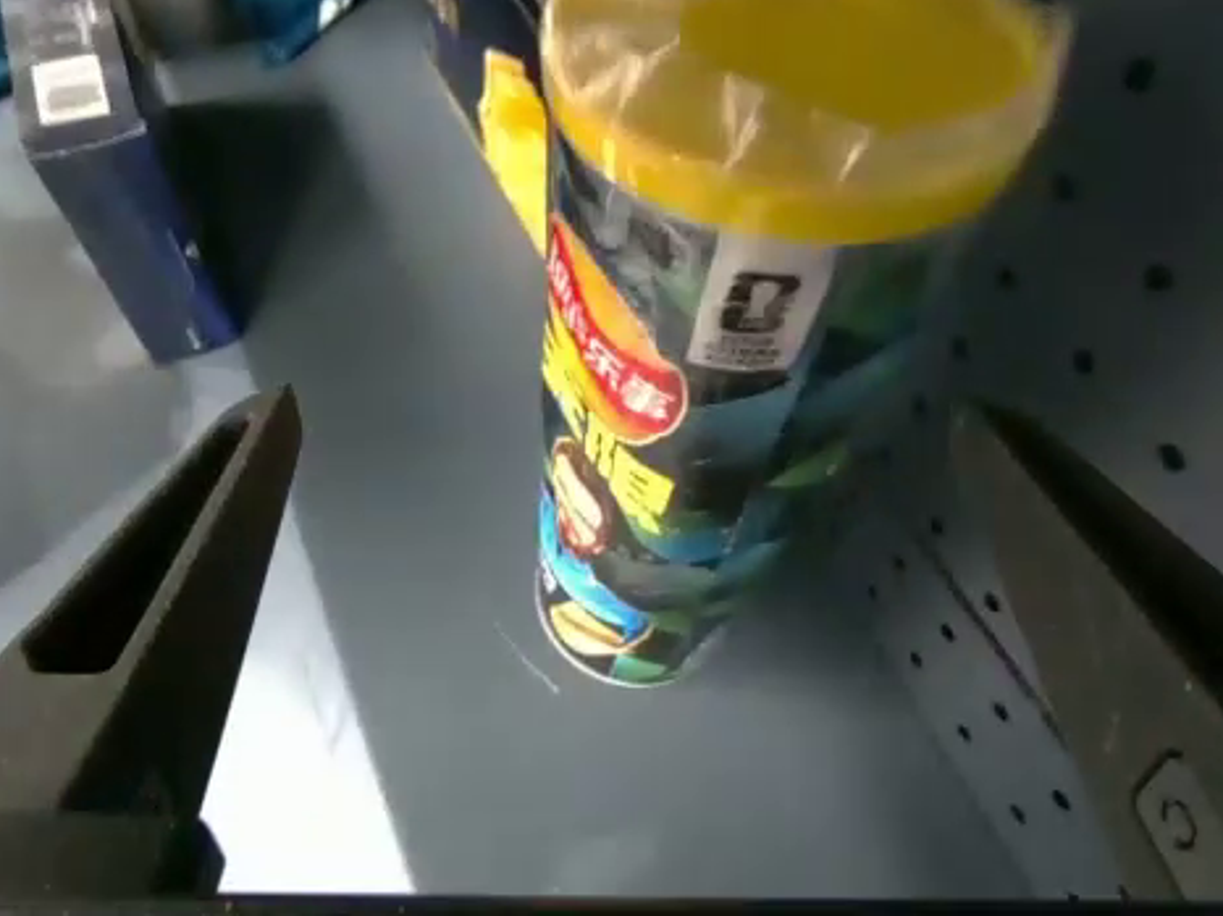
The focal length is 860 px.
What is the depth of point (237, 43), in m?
0.425
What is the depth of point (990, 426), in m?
0.110
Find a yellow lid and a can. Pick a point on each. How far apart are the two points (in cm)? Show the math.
Yellow lid: at (846, 114), depth ~ 10.3 cm
Can: at (765, 206), depth ~ 10.2 cm
Offset across the image ~ 1.5 cm
Depth offset = 10.3 - 10.2 = 0.1 cm
Distance = sqrt(offset across the image**2 + depth offset**2) = sqrt(1.5**2 + 0.1**2) = 1.5 cm
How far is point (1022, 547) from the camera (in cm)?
10.2
